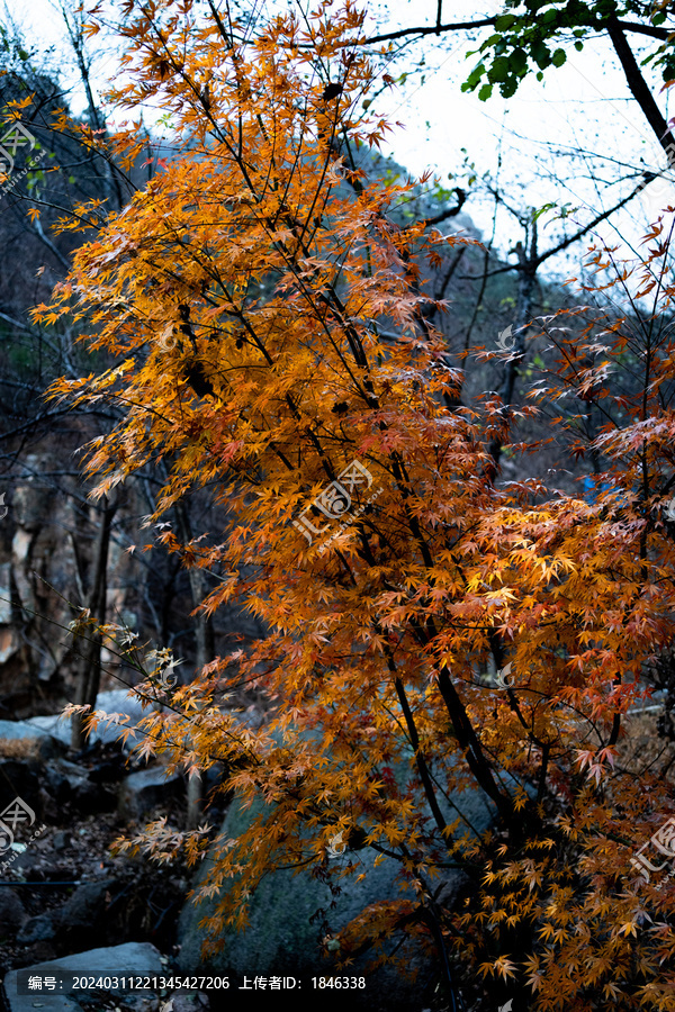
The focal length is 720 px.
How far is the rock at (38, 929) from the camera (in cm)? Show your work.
Opposite edges: (16, 936), (55, 927)
Real size ≈ 30.7 cm
Size in the image = √((55 − 16)² + (936 − 927)²) = 40 px
Depth = focal length × real size ÷ size in the image = 720 × 30.7 ÷ 40 = 552.6 cm
